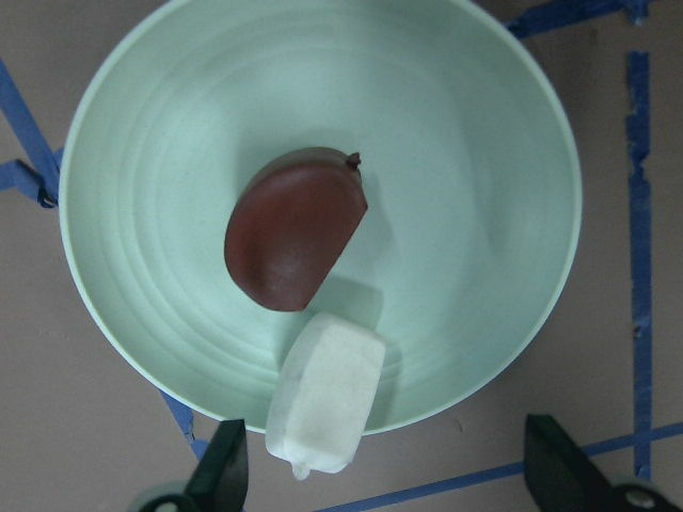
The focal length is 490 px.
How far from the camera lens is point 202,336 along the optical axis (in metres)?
0.231

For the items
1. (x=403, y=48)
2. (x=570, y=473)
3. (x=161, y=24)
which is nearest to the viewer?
(x=570, y=473)

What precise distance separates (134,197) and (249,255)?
2.39 inches

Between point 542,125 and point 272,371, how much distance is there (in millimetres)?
163

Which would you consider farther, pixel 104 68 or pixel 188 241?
pixel 188 241

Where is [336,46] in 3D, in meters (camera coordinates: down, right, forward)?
(-0.078, -0.003, 0.181)

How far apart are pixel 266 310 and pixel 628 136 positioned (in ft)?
0.578

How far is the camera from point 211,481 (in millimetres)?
113

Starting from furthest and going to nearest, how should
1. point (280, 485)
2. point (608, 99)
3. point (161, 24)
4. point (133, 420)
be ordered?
point (280, 485)
point (133, 420)
point (608, 99)
point (161, 24)

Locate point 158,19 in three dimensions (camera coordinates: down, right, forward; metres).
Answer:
(-0.076, -0.059, 0.157)

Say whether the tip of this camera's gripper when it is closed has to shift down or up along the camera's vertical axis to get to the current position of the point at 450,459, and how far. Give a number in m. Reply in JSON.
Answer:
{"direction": "down", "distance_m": 0.059}

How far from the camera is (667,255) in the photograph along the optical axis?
0.236m

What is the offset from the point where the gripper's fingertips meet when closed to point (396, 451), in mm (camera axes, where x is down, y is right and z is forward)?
(52, 17, 120)

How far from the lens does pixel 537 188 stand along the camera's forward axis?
0.202m

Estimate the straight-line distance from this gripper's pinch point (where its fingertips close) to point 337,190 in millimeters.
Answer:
84

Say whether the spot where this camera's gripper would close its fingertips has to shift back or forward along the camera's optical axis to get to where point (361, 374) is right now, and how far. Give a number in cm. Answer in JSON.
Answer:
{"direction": "forward", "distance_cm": 5.1}

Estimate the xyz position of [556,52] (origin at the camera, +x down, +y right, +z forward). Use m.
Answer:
(-0.081, 0.084, 0.195)

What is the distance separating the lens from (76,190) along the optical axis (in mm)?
185

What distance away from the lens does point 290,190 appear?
171 millimetres

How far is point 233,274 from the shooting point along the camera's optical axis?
0.184 m

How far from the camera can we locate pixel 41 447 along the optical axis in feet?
0.869

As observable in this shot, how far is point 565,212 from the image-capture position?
0.197m

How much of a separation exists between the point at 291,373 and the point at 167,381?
0.060m

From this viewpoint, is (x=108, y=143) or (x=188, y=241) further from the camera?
(x=188, y=241)

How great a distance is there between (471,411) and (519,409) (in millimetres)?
27

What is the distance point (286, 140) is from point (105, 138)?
67 mm
